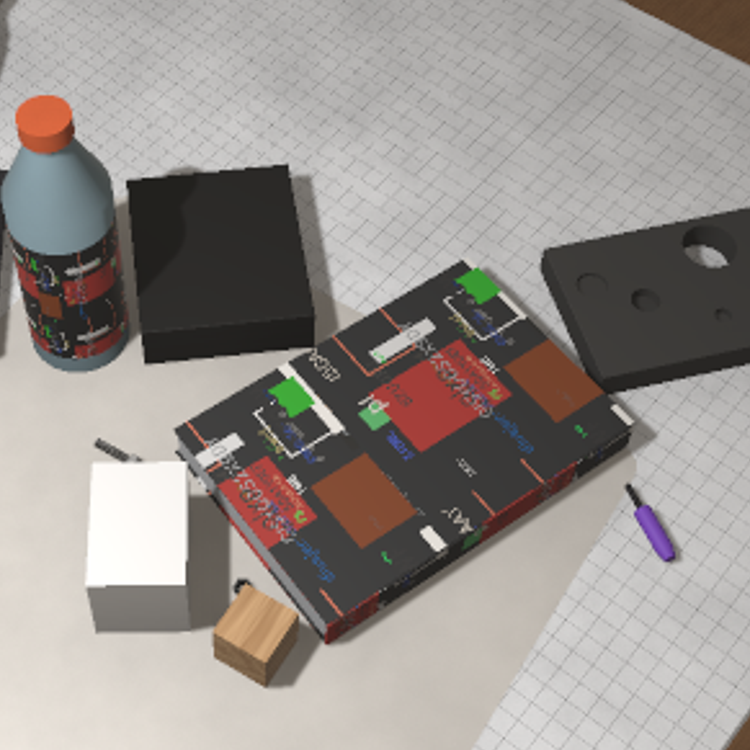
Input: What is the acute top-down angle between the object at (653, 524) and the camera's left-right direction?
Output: about 67 deg
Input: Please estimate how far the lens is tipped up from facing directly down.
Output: about 34 deg
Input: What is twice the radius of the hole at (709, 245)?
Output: about 1.3 inches
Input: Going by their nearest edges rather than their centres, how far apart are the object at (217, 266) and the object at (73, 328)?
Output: about 0.3 inches
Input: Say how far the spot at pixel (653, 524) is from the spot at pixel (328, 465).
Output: about 7.3 inches
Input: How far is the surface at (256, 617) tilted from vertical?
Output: about 90 deg
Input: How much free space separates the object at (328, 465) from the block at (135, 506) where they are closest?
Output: about 0.6 inches
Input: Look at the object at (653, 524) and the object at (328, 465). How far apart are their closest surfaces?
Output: about 0.8 inches
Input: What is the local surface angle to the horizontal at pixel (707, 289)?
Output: about 0 deg
